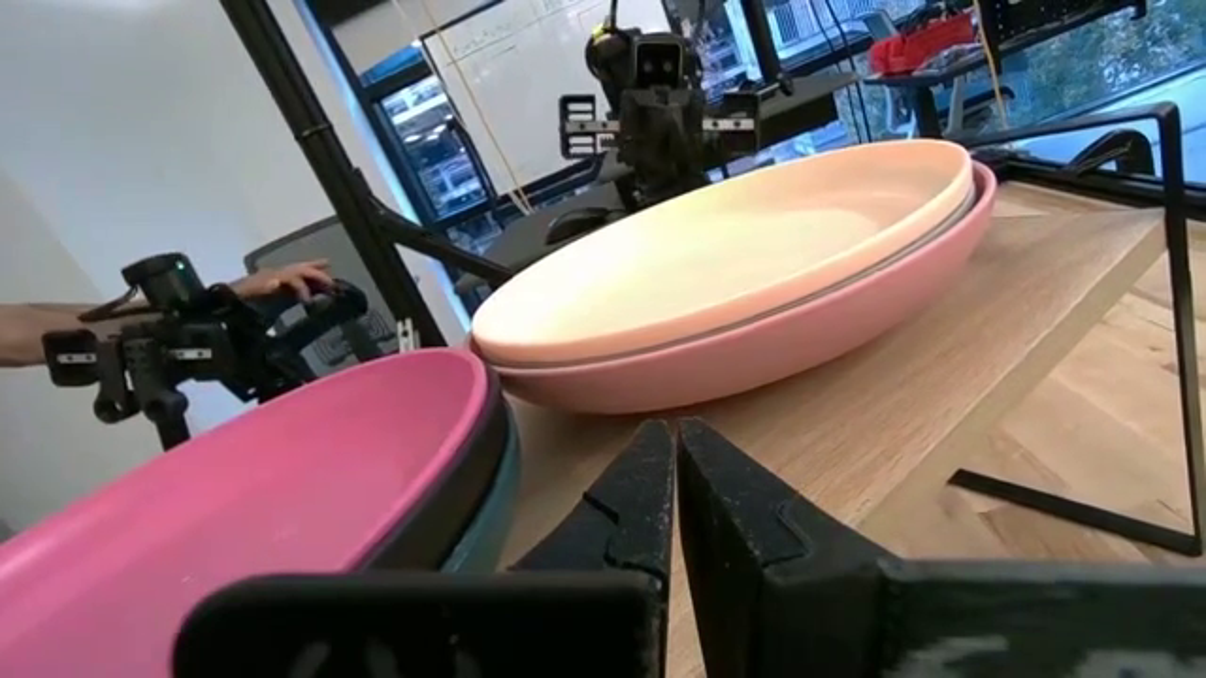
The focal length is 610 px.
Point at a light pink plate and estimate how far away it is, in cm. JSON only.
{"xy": [713, 257], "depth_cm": 27.5}
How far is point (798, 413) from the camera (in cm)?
17.5
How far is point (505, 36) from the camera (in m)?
3.033
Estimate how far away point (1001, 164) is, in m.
0.705
